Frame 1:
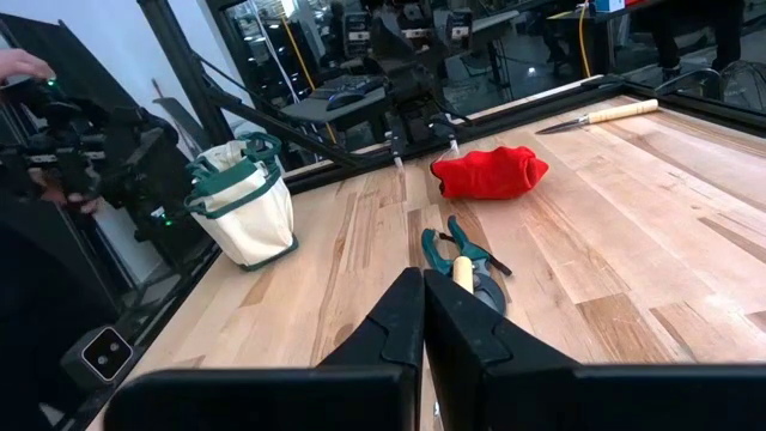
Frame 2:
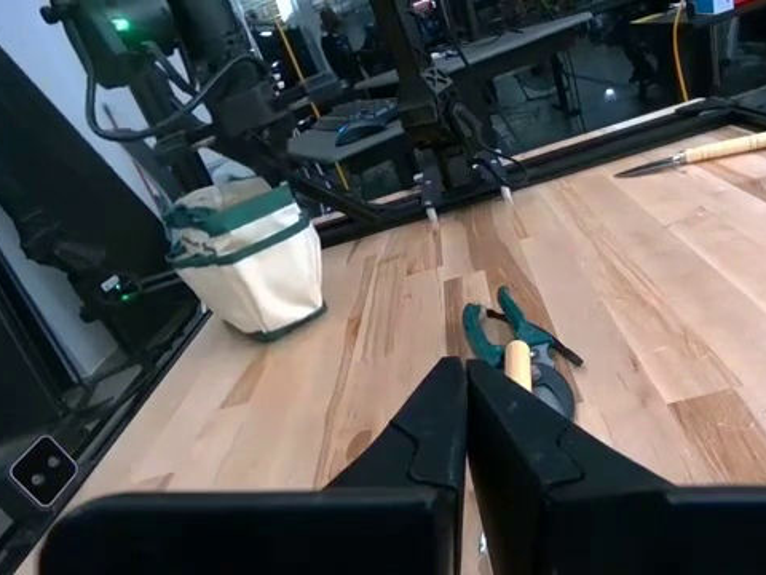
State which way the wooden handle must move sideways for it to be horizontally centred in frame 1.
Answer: left
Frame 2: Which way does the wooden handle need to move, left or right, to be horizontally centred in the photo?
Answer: left
